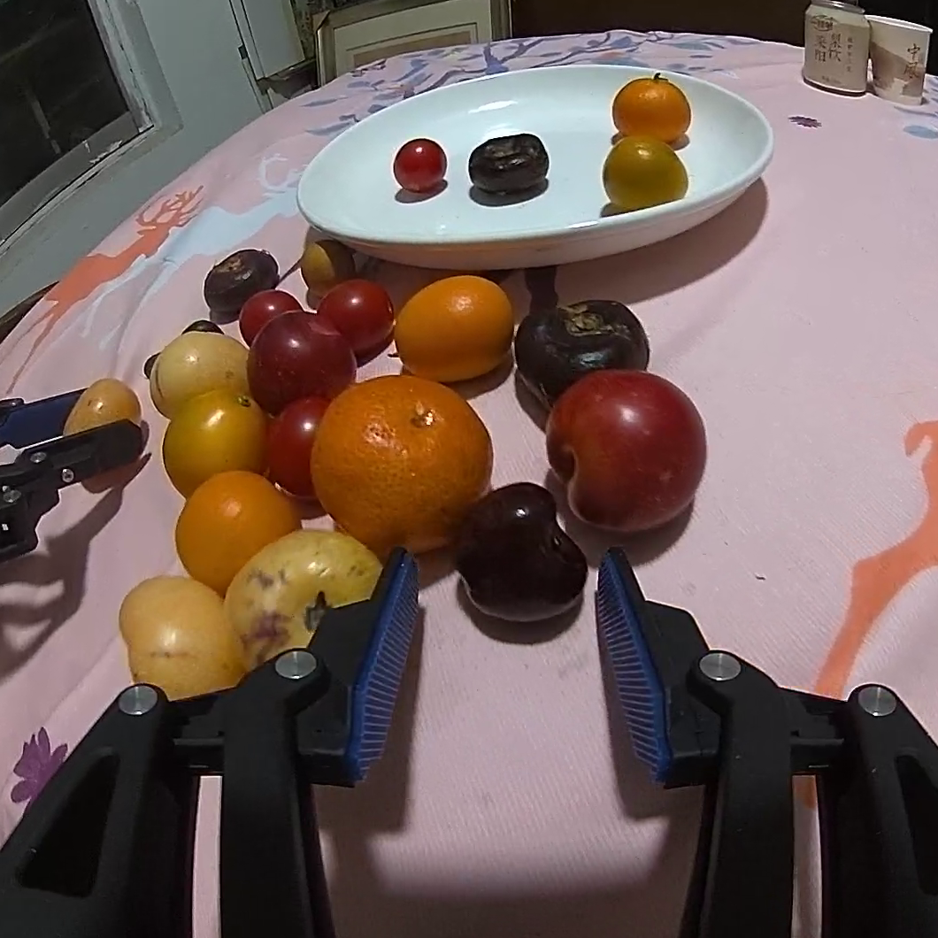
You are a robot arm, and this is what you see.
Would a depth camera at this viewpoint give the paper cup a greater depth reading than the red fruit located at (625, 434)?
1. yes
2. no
1. yes
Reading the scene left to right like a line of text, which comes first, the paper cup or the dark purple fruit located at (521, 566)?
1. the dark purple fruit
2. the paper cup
1. the dark purple fruit
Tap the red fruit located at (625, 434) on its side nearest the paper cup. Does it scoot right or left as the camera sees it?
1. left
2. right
1. left
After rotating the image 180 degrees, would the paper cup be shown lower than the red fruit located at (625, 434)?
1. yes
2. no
1. yes
